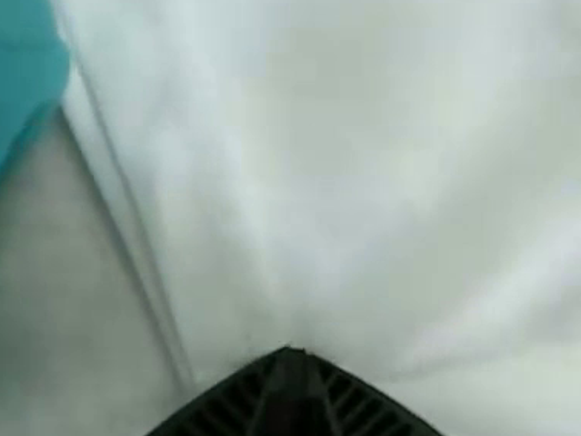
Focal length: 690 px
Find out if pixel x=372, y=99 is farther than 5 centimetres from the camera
yes
